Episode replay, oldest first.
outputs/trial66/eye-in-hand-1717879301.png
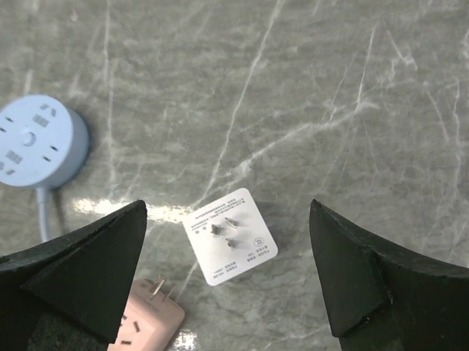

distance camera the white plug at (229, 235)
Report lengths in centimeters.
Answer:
23.4 centimeters
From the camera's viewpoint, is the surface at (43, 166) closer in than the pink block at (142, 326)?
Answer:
no
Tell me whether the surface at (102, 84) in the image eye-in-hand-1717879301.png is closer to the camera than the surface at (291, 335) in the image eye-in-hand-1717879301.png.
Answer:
no
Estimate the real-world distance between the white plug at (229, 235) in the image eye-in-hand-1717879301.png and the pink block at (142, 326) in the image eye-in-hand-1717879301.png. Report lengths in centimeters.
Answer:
9.6 centimeters
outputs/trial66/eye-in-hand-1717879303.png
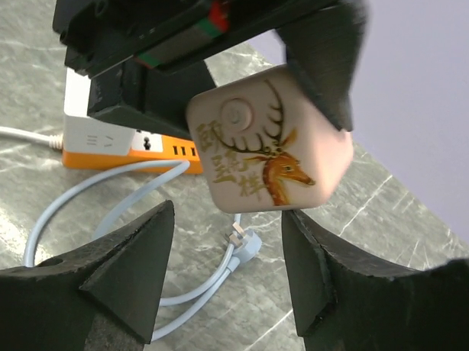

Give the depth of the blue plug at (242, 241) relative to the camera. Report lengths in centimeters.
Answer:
33.4 centimeters
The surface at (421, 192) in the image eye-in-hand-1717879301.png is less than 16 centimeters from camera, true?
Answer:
no
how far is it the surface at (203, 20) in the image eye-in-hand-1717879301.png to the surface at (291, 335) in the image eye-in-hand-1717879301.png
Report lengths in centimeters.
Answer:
34.8 centimeters
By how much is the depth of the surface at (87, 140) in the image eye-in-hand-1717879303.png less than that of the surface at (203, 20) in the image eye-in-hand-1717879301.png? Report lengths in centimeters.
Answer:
7.8 centimeters
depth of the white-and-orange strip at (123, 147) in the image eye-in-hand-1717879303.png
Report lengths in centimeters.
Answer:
29.3 centimeters
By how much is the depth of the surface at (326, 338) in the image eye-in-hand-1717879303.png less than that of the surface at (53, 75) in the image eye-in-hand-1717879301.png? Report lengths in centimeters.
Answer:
28.8 centimeters
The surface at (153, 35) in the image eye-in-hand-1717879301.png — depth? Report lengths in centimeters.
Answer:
35.4 centimeters
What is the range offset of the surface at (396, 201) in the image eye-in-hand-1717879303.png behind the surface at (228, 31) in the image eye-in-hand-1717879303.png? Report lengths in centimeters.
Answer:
48.3 centimeters
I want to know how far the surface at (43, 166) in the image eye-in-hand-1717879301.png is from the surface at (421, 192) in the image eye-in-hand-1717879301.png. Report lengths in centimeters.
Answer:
37.1 centimeters
